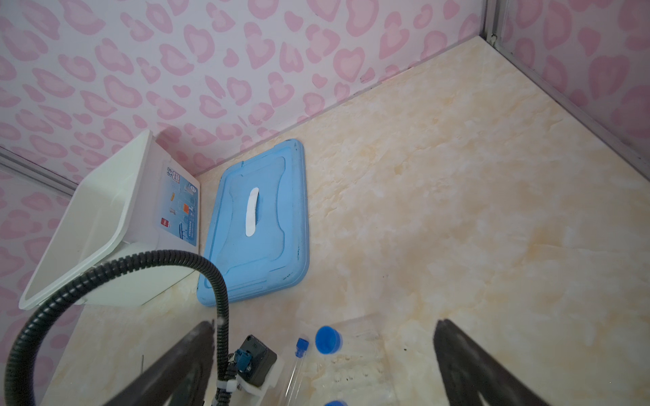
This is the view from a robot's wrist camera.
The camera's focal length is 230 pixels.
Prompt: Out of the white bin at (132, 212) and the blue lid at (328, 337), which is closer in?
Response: the blue lid

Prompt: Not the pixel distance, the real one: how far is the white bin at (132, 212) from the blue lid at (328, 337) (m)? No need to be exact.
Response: ~0.41 m

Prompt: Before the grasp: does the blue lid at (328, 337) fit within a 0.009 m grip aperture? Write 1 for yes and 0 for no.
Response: 0

